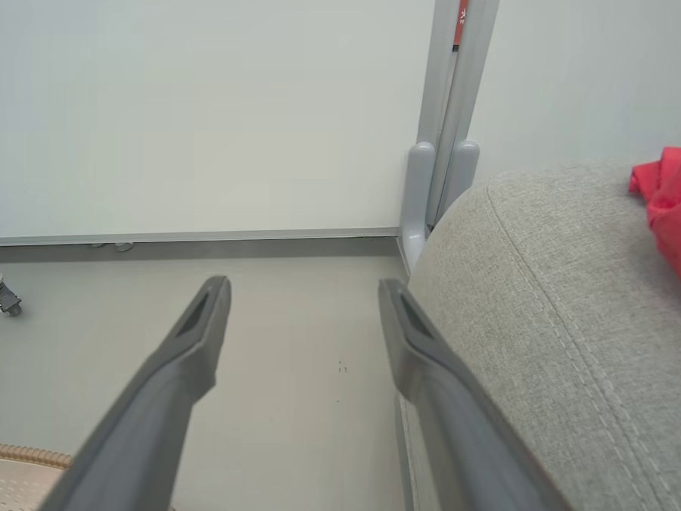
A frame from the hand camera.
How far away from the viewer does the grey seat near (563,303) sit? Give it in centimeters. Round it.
20 cm from the camera.
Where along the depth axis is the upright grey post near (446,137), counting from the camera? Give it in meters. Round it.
About 0.59 m from the camera.
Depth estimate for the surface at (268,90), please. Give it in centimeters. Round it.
That's 53 cm.
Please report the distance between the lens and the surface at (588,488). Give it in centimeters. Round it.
It's 15 cm away.
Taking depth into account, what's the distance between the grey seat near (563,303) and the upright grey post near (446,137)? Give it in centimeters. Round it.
Best guess: 44 cm.
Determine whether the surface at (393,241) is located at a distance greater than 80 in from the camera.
nope
